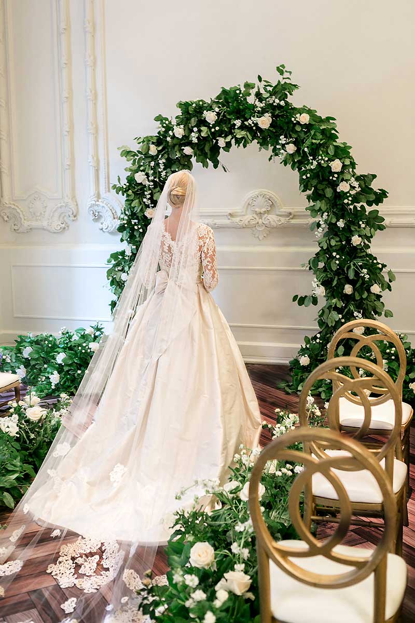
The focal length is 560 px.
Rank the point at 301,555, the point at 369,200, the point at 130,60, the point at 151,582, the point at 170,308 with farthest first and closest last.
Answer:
the point at 130,60 → the point at 369,200 → the point at 170,308 → the point at 151,582 → the point at 301,555

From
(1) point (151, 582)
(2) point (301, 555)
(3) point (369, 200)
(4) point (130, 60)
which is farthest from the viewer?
(4) point (130, 60)

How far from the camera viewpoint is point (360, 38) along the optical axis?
5.22 meters

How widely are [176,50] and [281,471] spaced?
467cm

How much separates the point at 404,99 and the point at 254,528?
4905mm

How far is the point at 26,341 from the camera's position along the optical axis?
17.0ft

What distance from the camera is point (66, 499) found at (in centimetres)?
279

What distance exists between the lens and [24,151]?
629cm

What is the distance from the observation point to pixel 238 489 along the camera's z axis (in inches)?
92.3

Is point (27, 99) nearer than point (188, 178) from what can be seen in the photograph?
No

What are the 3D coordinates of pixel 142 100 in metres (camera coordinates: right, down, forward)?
(-0.68, -2.22, 5.87)

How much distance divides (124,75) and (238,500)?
16.2ft

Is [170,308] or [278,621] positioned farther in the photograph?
[170,308]

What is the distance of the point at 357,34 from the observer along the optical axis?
5.23m

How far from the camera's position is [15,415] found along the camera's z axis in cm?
329

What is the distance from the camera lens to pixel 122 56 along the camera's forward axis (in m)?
5.86

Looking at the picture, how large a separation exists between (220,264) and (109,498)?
134 inches

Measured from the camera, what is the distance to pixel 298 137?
452 cm

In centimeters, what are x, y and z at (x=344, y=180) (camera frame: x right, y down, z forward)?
(109, -104, 445)

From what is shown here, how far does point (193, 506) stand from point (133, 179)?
3.20 meters

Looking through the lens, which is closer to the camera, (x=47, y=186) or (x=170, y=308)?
(x=170, y=308)

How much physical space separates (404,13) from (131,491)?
4.80m

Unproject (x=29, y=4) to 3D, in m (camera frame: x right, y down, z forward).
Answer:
(-1.92, -3.32, 6.03)
